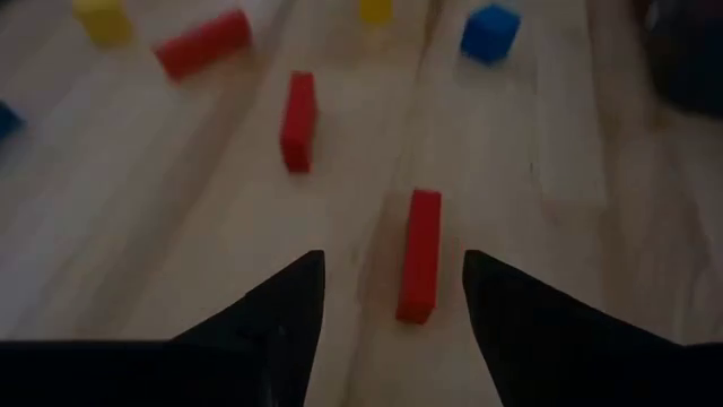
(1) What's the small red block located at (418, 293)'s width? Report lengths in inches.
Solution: 0.6 in
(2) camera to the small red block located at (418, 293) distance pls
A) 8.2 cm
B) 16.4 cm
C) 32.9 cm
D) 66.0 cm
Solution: B
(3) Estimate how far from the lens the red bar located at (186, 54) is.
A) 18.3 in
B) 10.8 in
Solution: B
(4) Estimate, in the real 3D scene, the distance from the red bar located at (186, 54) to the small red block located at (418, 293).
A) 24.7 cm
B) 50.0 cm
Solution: A
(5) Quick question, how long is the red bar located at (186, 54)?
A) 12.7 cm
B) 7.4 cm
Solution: B
